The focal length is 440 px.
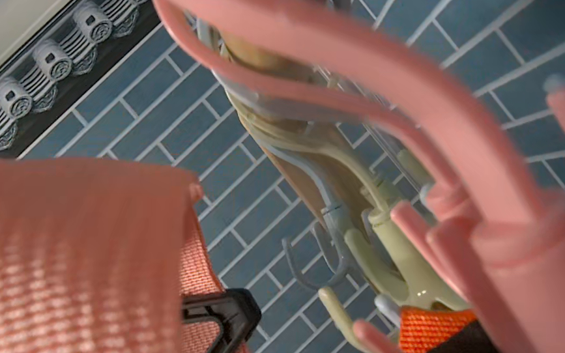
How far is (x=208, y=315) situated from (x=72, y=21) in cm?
61.8

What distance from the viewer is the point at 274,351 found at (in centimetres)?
65.7

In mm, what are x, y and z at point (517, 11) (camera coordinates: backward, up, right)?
(-334, 110, 171)

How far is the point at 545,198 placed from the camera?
66 millimetres

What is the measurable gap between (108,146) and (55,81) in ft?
0.386

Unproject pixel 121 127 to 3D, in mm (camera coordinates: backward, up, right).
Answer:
(-671, 64, -242)

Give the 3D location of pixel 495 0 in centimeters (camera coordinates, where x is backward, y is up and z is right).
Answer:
(-34.5, 12.1, 16.0)

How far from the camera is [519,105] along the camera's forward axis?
0.398 meters

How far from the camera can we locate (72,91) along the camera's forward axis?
26.40 inches

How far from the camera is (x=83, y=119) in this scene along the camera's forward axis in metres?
0.669

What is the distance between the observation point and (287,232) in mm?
670

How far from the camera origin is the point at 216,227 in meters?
0.667

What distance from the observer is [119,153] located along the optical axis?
66.8 cm

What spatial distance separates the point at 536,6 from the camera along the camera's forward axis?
12.54 inches
